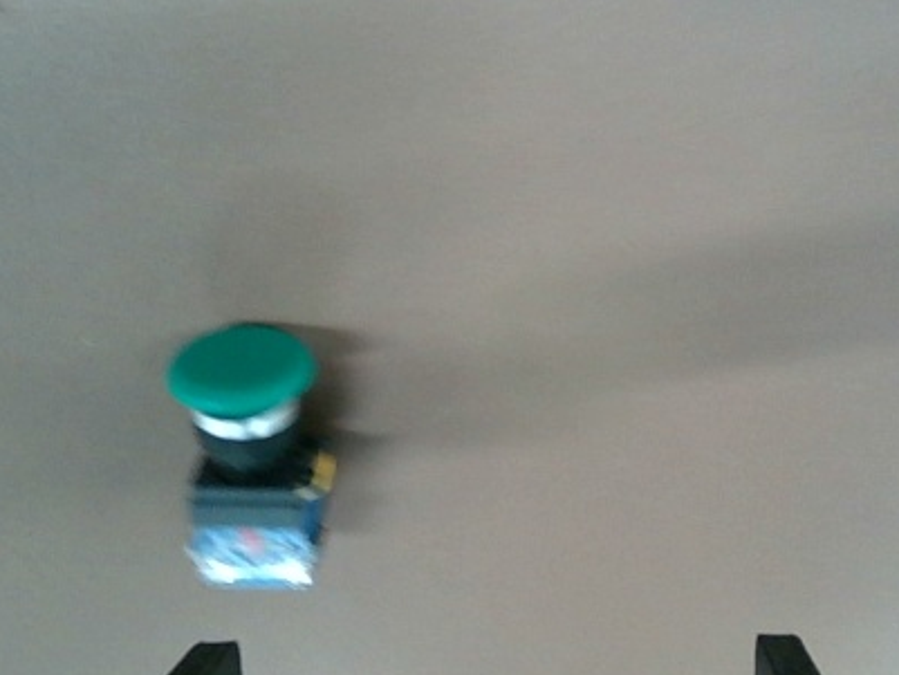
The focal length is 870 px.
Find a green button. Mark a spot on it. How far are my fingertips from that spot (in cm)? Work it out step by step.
Where the fingertips would meet: at (504, 659), depth ≈ 16.4 cm
Green button: at (241, 371), depth ≈ 24.1 cm
Ahead = object depth - fingertip depth = 24.1 - 16.4 = 7.7 cm
Right of the fingertips ≈ -7.8 cm
Down from the fingertips ≈ -5.1 cm
Total distance = sqrt(ahead^2 + right^2 + down^2) = sqrt(7.7^2 + (-7.8)^2 + (-5.1)^2) = 12.1 cm
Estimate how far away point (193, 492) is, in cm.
25.2
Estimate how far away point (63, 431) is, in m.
0.271
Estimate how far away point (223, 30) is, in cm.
21.8
